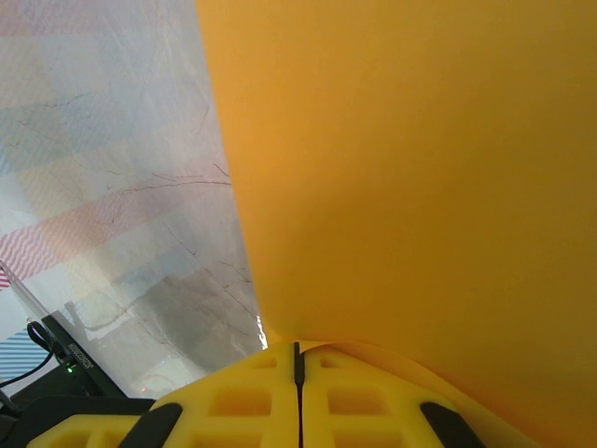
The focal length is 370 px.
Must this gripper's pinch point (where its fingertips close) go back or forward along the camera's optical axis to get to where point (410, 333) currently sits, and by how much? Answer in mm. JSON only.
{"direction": "back", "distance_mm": 24}

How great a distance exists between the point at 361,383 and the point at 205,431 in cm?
3.0

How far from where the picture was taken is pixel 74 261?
22.9cm

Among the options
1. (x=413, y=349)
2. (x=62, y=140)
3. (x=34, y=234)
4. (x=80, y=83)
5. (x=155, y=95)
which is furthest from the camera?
(x=34, y=234)

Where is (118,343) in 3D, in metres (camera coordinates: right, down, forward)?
(-0.120, 0.082, 0.250)

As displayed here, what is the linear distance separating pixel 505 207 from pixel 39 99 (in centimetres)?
16.7

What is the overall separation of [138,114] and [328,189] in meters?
0.063

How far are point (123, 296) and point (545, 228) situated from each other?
191 mm

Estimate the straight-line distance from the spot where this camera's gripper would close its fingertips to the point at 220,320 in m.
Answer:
0.041

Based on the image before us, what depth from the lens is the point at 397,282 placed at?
0.066m

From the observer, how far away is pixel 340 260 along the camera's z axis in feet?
0.238

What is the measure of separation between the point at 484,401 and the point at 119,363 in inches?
11.18

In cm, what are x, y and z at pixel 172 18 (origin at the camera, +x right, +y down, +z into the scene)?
(-2.5, -4.2, 7.4)

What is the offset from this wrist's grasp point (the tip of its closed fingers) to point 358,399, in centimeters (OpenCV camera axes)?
(1.1, -0.2, -2.3)

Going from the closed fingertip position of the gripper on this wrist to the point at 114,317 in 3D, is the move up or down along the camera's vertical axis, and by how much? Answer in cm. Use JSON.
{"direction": "down", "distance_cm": 2.2}

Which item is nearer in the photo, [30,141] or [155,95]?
[155,95]

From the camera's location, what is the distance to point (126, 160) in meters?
0.117

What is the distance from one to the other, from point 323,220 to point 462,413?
4.3 centimetres

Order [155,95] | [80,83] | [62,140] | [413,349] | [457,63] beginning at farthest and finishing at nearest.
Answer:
[62,140] > [80,83] > [155,95] > [413,349] > [457,63]

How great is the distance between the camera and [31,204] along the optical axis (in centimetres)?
23.7

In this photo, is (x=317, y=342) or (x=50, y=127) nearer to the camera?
(x=317, y=342)

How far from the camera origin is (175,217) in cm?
11.2

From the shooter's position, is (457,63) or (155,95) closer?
(457,63)

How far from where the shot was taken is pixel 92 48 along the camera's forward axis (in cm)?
10.0

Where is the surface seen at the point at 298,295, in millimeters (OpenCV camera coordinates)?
(1, 17, 87)

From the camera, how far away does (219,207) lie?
0.308 feet

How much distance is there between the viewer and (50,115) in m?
0.143
